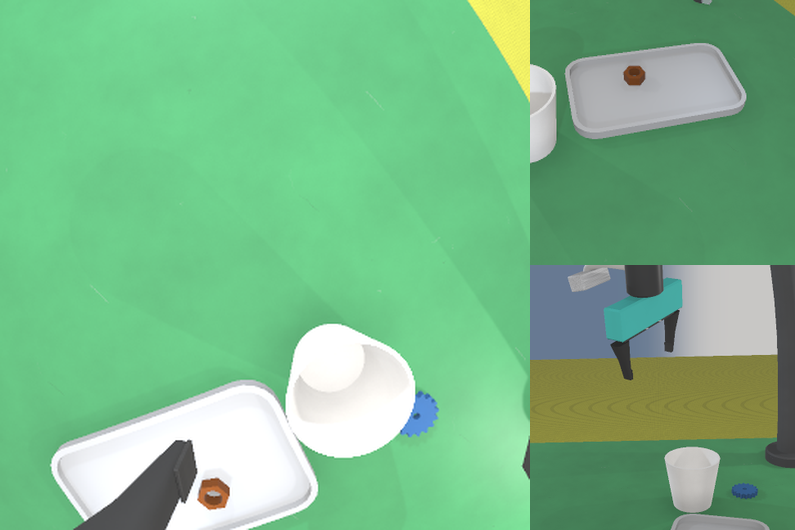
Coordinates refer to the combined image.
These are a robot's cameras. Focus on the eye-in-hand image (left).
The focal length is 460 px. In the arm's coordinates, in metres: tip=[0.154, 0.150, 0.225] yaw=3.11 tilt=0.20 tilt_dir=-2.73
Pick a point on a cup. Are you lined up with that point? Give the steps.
Cup: pixel (348, 392)
Spot straight below the gripper: (290, 295)
Offset right in the picture ≈ 0.045 m
Offset up in the picture ≈ -0.082 m
Picture right, in the arm's axes = (cos(yaw), sin(yaw)) = (cos(3.11), sin(3.11)) = (-1.000, 0.032)
Picture up, in the arm's axes = (-sin(yaw), cos(yaw)) = (-0.032, -1.000)
Move = offset right · picture right + offset up · picture up = 0.045 · (-1.000, 0.032) + (-0.082) · (-0.032, -1.000) = (-0.042, 0.083) m
New position = tip + move = (0.154, 0.150) + (-0.042, 0.083) = (0.112, 0.233) m
Length of the move = √((-0.042)² + 0.083²) = 0.093 m
Lined up (within 0.02 m)? 0.093 ≥ 0.02, so no
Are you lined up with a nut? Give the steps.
Nut: pixel (214, 501)
Spot straight below the gripper: (290, 295)
Offset right in the picture ≈ -0.077 m
Offset up in the picture ≈ -0.188 m
Picture right, in the arm's axes = (cos(yaw), sin(yaw)) = (cos(3.11), sin(3.11)) = (-1.000, 0.032)
Picture up, in the arm's axes = (-sin(yaw), cos(yaw)) = (-0.032, -1.000)
Move = offset right · picture right + offset up · picture up = -0.077 · (-1.000, 0.032) + (-0.188) · (-0.032, -1.000) = (0.083, 0.186) m
New position = tip + move = (0.154, 0.150) + (0.083, 0.186) = (0.237, 0.336) m
Length of the move = √(0.083² + 0.186²) = 0.204 m
Lined up (within 0.02 m)? 0.204 ≥ 0.02, so no
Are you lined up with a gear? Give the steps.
Gear: pixel (421, 417)
Spot straight below the gripper: (290, 295)
Offset right in the picture ≈ 0.113 m
Offset up in the picture ≈ -0.116 m
Picture right, in the arm's axes = (cos(yaw), sin(yaw)) = (cos(3.11), sin(3.11)) = (-1.000, 0.032)
Picture up, in the arm's axes = (-sin(yaw), cos(yaw)) = (-0.032, -1.000)
Move = offset right · picture right + offset up · picture up = 0.113 · (-1.000, 0.032) + (-0.116) · (-0.032, -1.000) = (-0.109, 0.120) m
New position = tip + move = (0.154, 0.150) + (-0.109, 0.120) = (0.045, 0.270) m
Length of the move = √((-0.109)² + 0.120²) = 0.162 m
Lined up (within 0.02 m)? 0.162 ≥ 0.02, so no
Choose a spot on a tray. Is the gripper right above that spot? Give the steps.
Tray: pixel (226, 451)
Spot straight below the gripper: (290, 295)
Offset right in the picture ≈ -0.062 m
Offset up in the picture ≈ -0.137 m
Picture right, in the arm's axes = (cos(yaw), sin(yaw)) = (cos(3.11), sin(3.11)) = (-1.000, 0.032)
Picture up, in the arm's axes = (-sin(yaw), cos(yaw)) = (-0.032, -1.000)
Move = offset right · picture right + offset up · picture up = -0.062 · (-1.000, 0.032) + (-0.137) · (-0.032, -1.000) = (0.066, 0.135) m
New position = tip + move = (0.154, 0.150) + (0.066, 0.135) = (0.220, 0.285) m
Length of the move = √(0.066² + 0.135²) = 0.150 m
Lined up (within 0.02 m)? 0.150 ≥ 0.02, so no
